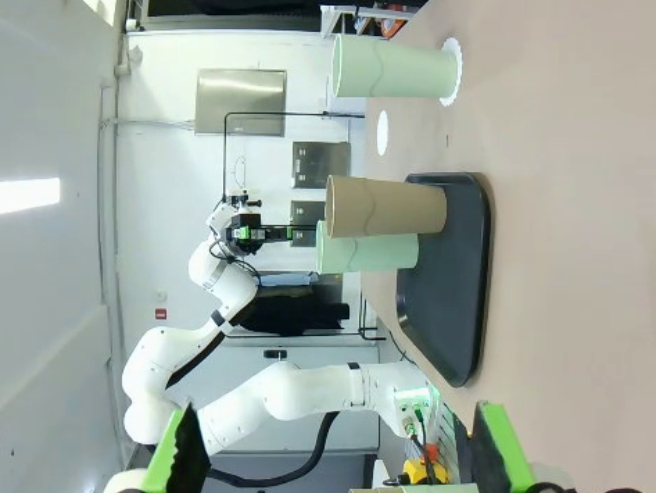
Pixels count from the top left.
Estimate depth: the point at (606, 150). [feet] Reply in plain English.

From the lens, the point at (606, 150) is about 1.1 feet away.

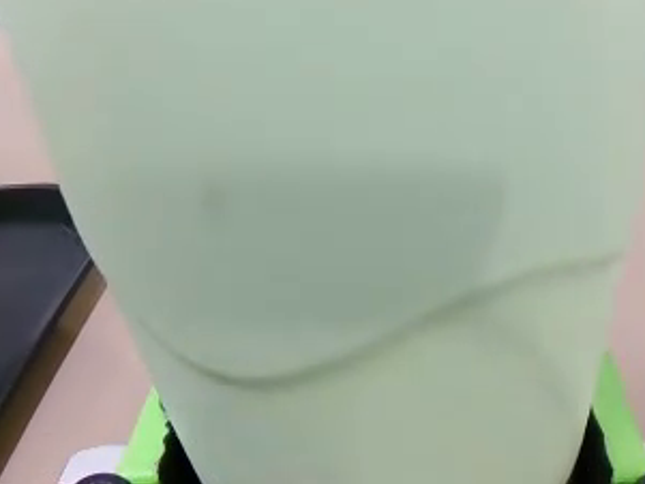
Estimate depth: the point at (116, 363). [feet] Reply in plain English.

From the lens, the point at (116, 363) is about 0.9 feet away.

